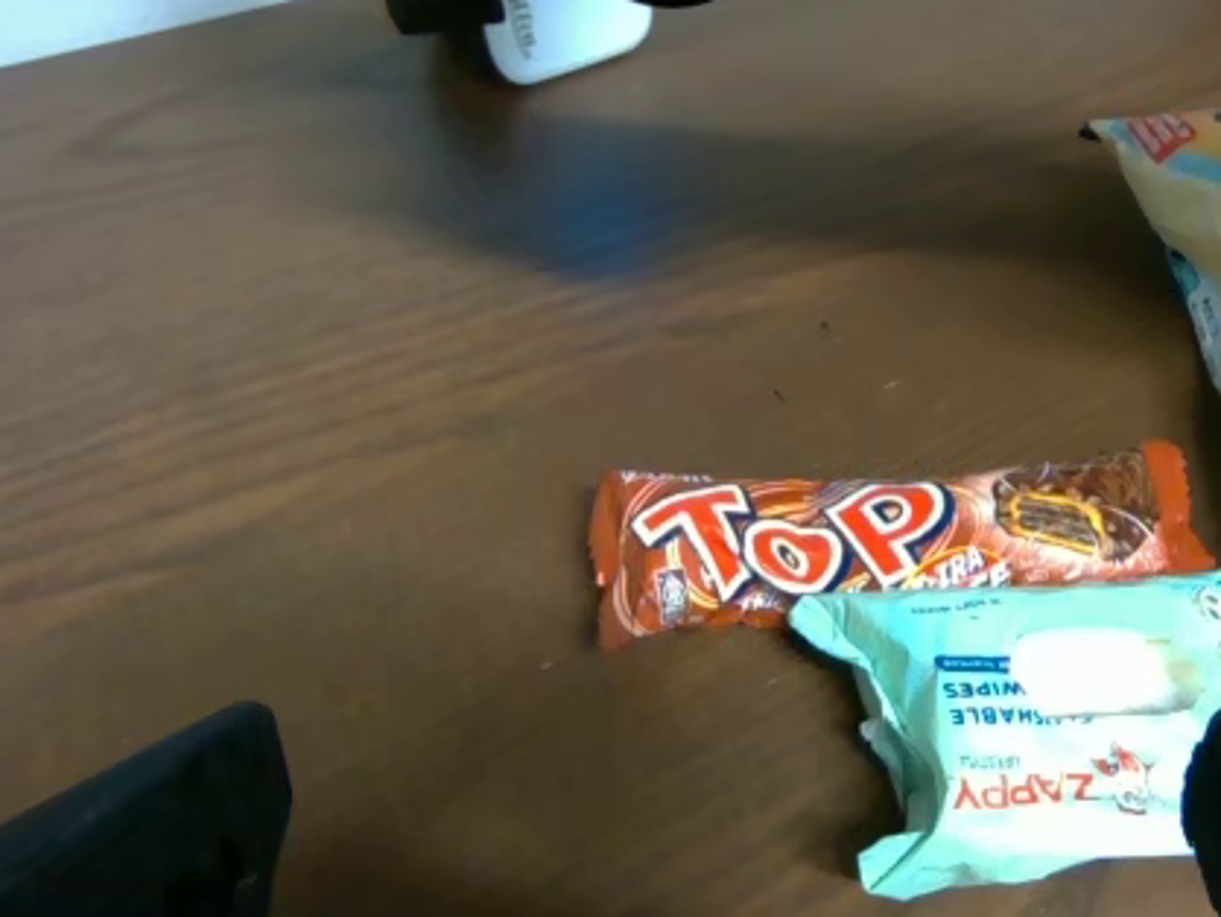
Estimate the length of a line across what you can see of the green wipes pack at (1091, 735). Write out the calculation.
Physical size ≈ 5.9 cm
Edges: (1070, 589), (1110, 858)
Size in pixels = sqrt((1110 - 1070)^2 + (858 - 589)^2) = 272 px
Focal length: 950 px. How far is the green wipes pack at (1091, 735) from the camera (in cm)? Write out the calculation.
Distance from the camera = focal length * physical size / size in pixels = 950 * 5.9 / 272 = 20.6 cm
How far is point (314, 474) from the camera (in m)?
0.289
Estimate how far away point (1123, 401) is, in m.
0.318
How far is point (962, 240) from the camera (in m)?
0.374
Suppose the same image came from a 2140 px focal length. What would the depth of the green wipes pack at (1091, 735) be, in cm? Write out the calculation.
Distance from the camera = focal length * physical size / size in pixels = 2140 * 5.9 / 272 = 46.4 cm
